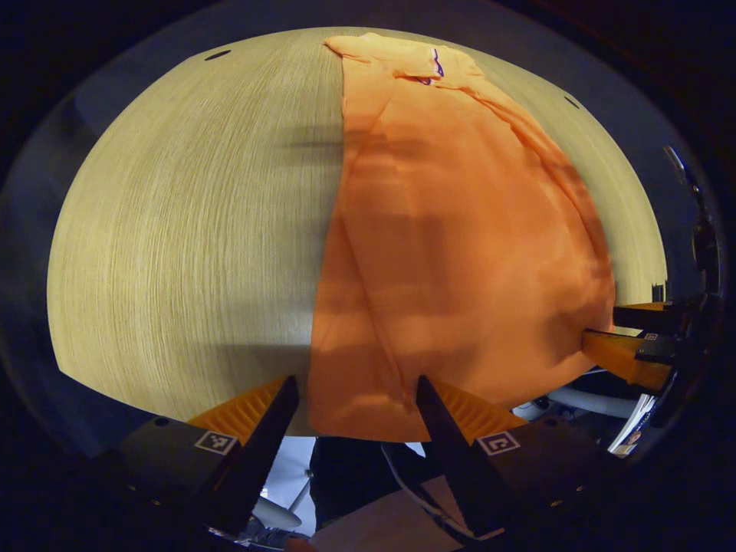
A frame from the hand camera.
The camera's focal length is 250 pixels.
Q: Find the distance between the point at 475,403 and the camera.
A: About 10.6 cm from the camera.
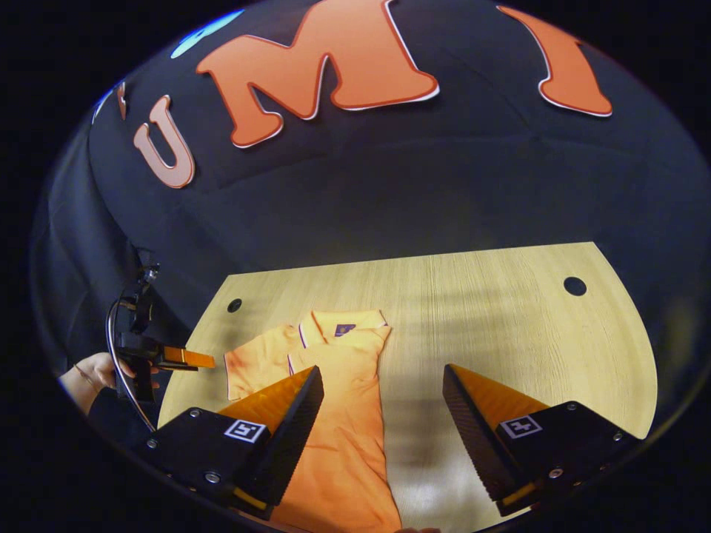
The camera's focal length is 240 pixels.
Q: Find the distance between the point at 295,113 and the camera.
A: About 29.7 cm from the camera.
